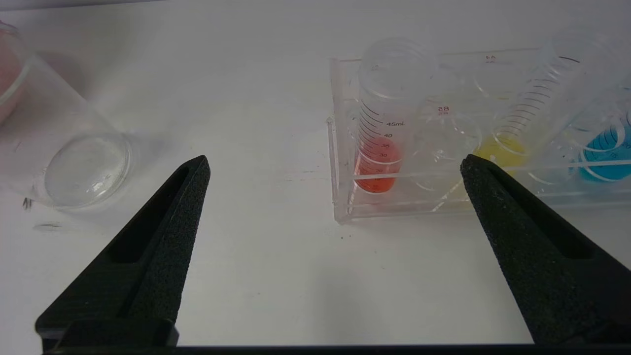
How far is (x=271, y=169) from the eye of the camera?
253mm

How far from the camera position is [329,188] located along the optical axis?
243 mm

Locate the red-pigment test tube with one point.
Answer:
[382,147]

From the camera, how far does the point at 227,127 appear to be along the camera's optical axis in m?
0.272

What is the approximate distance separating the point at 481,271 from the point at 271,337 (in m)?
0.145

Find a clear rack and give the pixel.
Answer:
(345,207)

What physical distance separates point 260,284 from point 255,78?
7.17 inches

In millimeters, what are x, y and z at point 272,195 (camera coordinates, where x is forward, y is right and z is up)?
(243, -30, -16)

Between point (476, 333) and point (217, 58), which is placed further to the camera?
point (217, 58)

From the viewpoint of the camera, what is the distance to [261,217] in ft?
0.773

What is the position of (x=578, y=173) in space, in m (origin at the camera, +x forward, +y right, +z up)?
(0.225, 0.190, 0.001)

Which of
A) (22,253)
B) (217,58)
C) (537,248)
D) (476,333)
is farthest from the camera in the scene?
(217,58)

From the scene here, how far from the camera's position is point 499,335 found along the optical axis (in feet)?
0.642

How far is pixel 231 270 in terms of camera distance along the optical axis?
8.67 inches

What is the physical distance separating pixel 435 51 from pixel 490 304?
22.1cm

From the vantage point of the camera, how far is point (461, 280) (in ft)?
0.691

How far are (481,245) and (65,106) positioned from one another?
369 mm

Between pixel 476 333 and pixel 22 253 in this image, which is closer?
pixel 476 333

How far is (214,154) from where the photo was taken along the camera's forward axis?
26.1 centimetres
